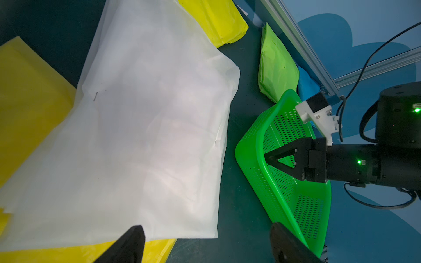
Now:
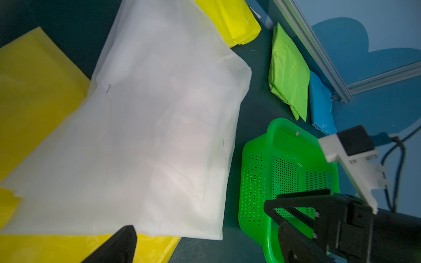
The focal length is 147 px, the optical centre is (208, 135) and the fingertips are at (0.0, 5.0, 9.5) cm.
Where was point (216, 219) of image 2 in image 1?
[211, 218]
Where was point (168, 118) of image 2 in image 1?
[157, 123]
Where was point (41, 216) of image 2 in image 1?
[34, 231]
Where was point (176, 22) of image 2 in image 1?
[161, 24]
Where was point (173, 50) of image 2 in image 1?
[159, 53]
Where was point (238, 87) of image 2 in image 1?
[227, 87]
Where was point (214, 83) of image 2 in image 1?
[203, 85]
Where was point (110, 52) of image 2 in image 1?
[95, 59]
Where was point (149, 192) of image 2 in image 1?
[143, 198]
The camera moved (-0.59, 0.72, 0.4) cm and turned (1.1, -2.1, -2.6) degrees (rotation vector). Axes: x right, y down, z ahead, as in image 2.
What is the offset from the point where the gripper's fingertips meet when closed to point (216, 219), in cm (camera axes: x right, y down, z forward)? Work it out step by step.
Same point in image 1: (211, 218)
Lens distortion: small
Without the rotation = (211, 218) rotated by (-1.1, 2.1, 2.6) degrees = (213, 222)
Shift in x = 213 - 216 = -3 px, too small to triangulate
Depth ≈ 24.2 cm
Right of the camera ≈ 1.4 cm
Down from the camera ≈ 12.9 cm
From the fingertips = (right, down, depth) - fingertips = (1.4, 12.9, 24.2) - (0.0, 5.0, 9.5) = (1.4, 7.9, 14.7) cm
Between the fingers? no
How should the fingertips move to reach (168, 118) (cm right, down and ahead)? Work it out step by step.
Same point in image 1: (157, 123)
Lens distortion: small
Without the rotation = (157, 123) rotated by (-1.1, 2.1, 2.6) degrees = (164, 124)
Shift in y = 124 - 118 = 6 px, too small to triangulate
Depth ≈ 20.5 cm
Right of the camera = (x - centre x) · depth / focal length = (168 - 208) · 20.5 / 147 = -5.6 cm
Down from the camera = (y - centre y) · depth / focal length = (118 - 135) · 20.5 / 147 = -2.4 cm
From the fingertips = (right, down, depth) - fingertips = (-5.6, -2.4, 20.5) - (0.0, 5.0, 9.5) = (-5.6, -7.4, 11.0) cm
Between the fingers? no
